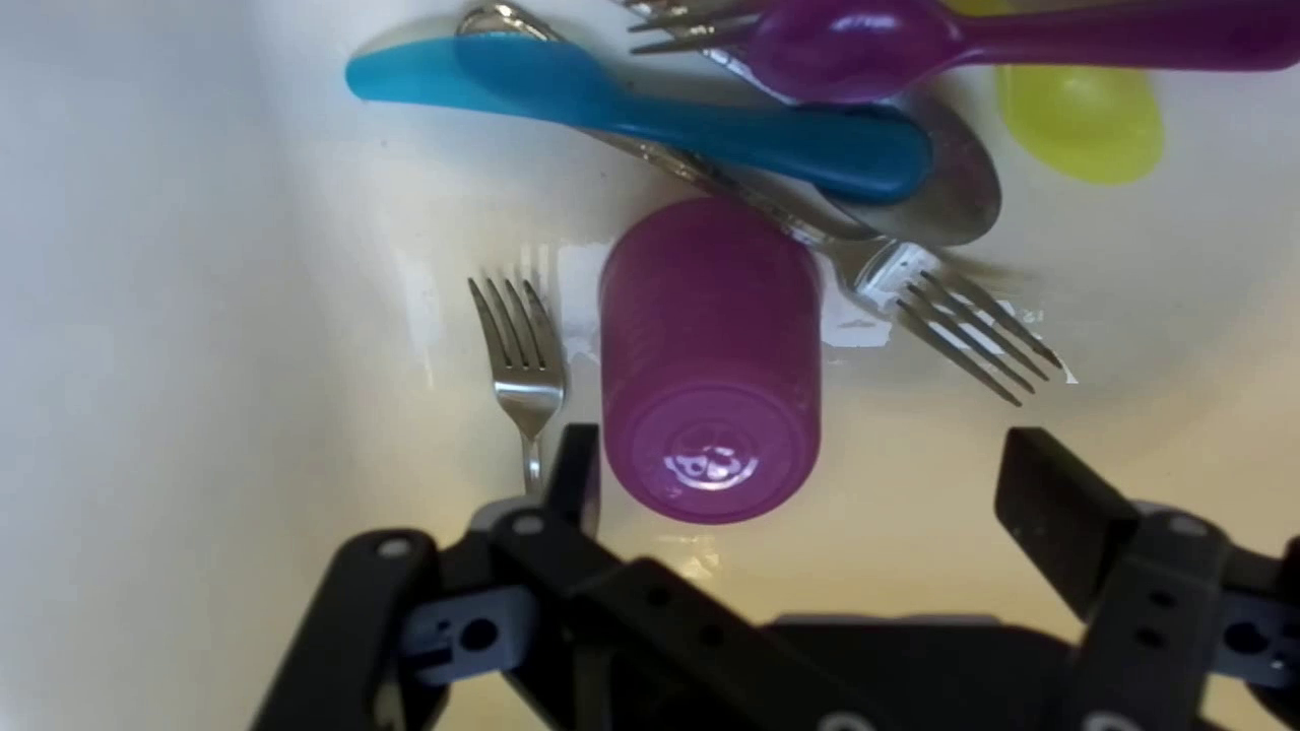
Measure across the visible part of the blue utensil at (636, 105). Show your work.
Physical span ≈ 16.3 cm
Opposite edges: (373, 52), (930, 165)
Apparent span = √((930 - 373)² + (165 - 52)²) = 568 px
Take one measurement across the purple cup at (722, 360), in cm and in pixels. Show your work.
Physical span ≈ 6.0 cm
Opposite edges: (601, 360), (820, 360)
Apparent span = 820 - 601 = 219 px
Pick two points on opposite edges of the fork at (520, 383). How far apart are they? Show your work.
Physical span ≈ 2.6 cm
Opposite edges: (493, 390), (563, 373)
Apparent span = √((563 - 493)² + (390 - 373)²) = 72 px
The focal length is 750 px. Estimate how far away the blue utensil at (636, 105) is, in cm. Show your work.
Distance from the camera = focal length · physical span / apparent span = 750 · 16.3 / 568 = 21.5 cm
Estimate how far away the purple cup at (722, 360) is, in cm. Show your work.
Distance from the camera = focal length · physical span / apparent span = 750 · 6.0 / 219 = 20.5 cm
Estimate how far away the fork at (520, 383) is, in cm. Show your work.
Distance from the camera = focal length · physical span / apparent span = 750 · 2.6 / 72 = 27.1 cm
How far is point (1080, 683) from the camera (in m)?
0.075
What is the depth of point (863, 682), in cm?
8.5
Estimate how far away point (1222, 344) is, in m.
0.255
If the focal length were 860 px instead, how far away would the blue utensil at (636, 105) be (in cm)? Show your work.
Distance from the camera = focal length · physical span / apparent span = 860 · 16.3 / 568 = 24.7 cm
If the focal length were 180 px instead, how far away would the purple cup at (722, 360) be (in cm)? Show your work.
Distance from the camera = focal length · physical span / apparent span = 180 · 6.0 / 219 = 4.9 cm
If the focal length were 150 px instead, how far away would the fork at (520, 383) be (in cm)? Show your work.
Distance from the camera = focal length · physical span / apparent span = 150 · 2.6 / 72 = 5.4 cm
